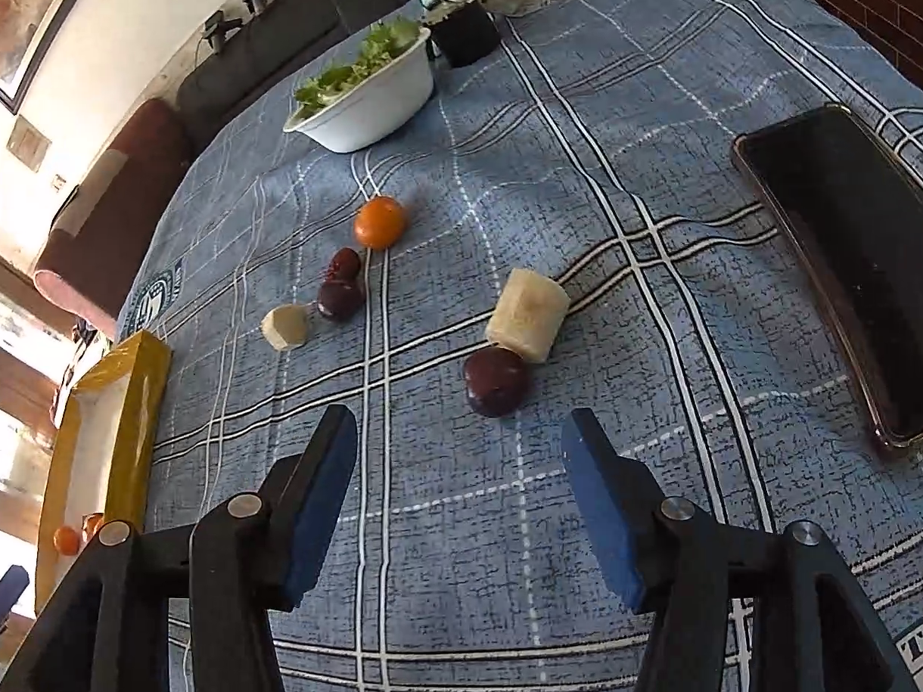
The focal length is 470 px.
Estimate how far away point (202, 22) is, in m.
1.425
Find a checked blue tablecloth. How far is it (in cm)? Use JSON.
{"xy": [614, 167], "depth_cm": 23.3}
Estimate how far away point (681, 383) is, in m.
0.153
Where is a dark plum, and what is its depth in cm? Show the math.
Pixel: (497, 383)
Edges: (496, 418), (498, 347)
Apparent span = √((498 − 496)² + (418 − 347)²) = 71 px
Real span ≈ 2.9 cm
Distance from the camera = focal length × real span / apparent span = 470 × 2.9 / 71 = 19.2 cm
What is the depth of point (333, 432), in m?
0.101
